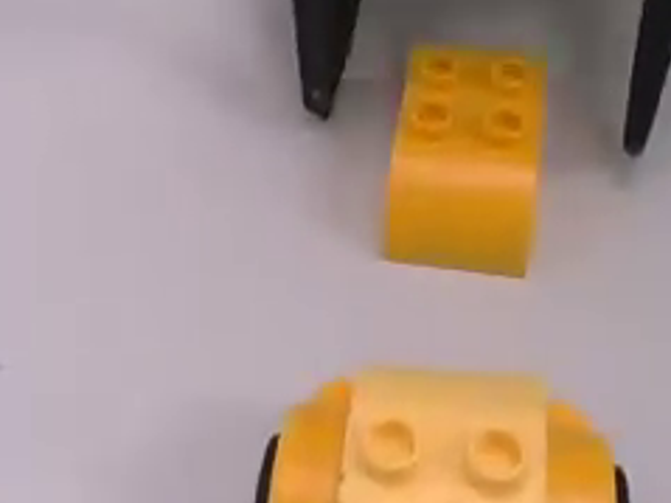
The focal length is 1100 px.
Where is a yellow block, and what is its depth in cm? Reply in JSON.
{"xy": [473, 108], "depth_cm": 24.7}
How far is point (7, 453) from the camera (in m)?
0.22
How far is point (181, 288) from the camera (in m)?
0.24
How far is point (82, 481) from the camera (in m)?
0.21
